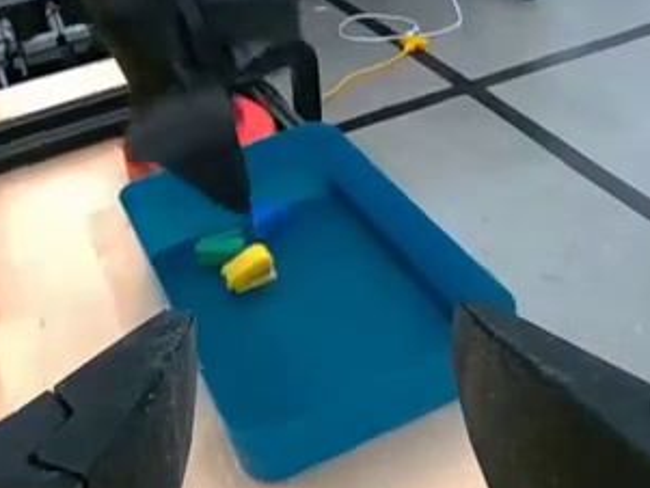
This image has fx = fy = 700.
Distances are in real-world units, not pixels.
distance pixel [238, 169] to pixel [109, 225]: 24 cm
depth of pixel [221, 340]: 50 cm
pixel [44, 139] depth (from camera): 69 cm
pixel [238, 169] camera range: 41 cm
